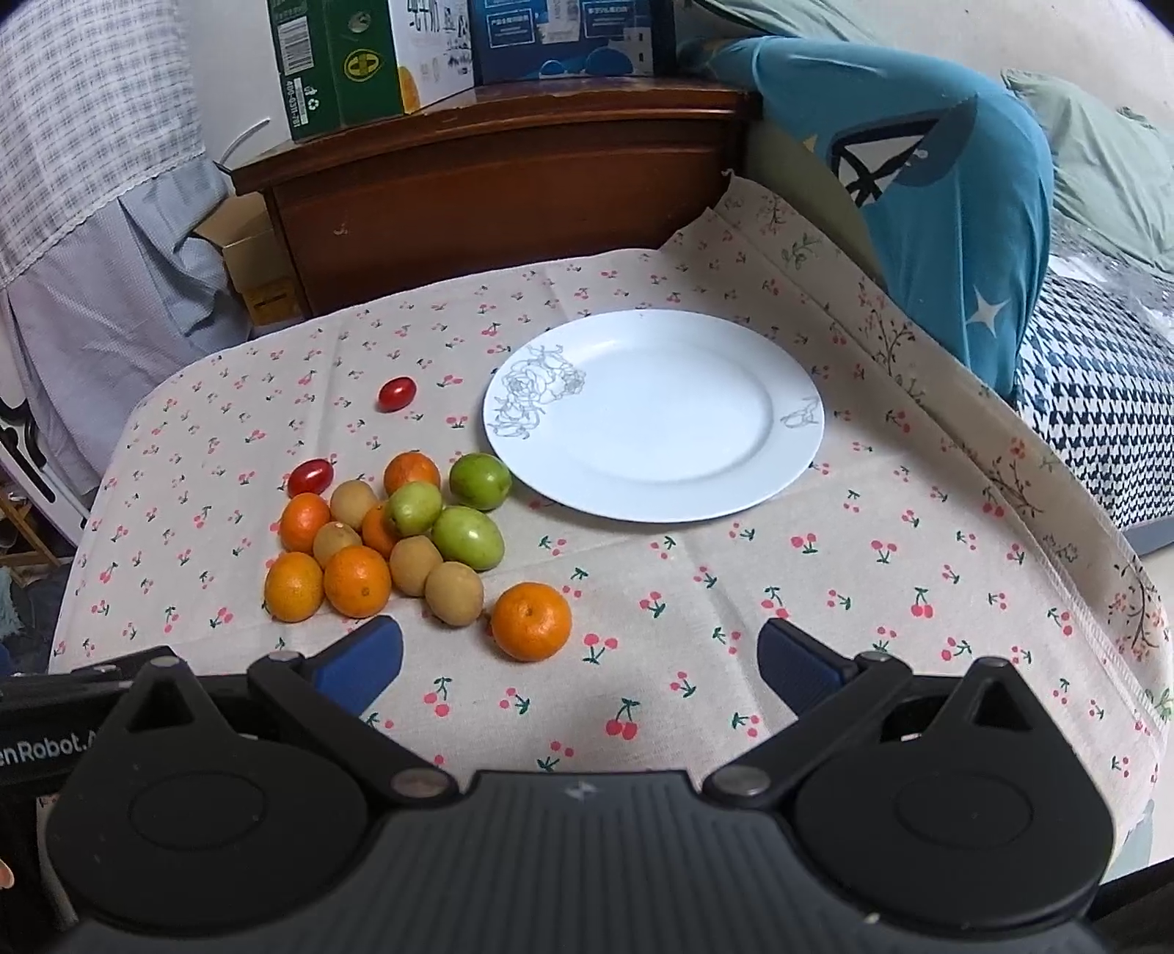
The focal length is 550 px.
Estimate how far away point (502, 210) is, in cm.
46.2
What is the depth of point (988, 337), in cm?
23.0
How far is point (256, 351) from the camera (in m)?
0.429
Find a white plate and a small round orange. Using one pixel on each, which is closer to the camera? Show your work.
White plate: at (658, 415), depth ≈ 32.8 cm
Small round orange: at (295, 574), depth ≈ 23.6 cm
Compare the depths: 23.6 < 32.8
Answer: small round orange
